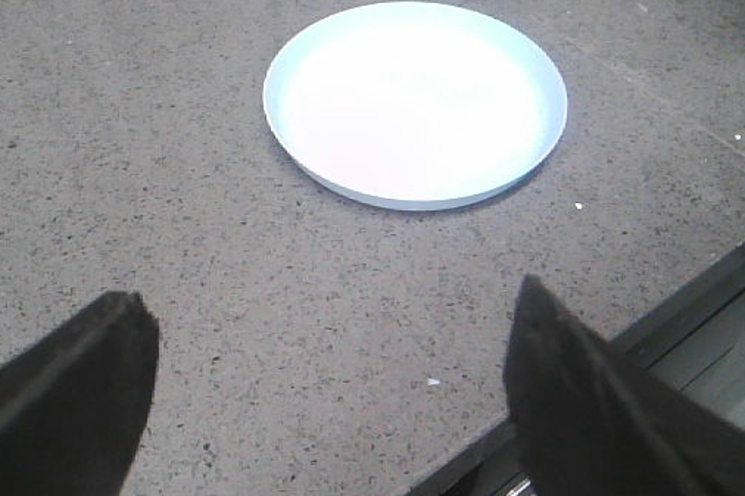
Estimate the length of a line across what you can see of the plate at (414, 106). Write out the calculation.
Physical size: about 17.9 cm
Opposite edges: (264, 105), (566, 105)
Apparent size = 566 - 264 = 302 px
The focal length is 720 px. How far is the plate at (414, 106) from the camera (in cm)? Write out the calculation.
Depth = focal length * physical size / apparent size = 720 * 17.9 / 302 = 42.7 cm
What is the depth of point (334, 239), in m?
0.381
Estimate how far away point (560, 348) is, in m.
0.097
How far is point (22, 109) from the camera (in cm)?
46.5
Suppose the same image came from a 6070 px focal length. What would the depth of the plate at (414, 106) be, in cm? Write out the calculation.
Depth = focal length * physical size / apparent size = 6070 * 17.9 / 302 = 359.8 cm
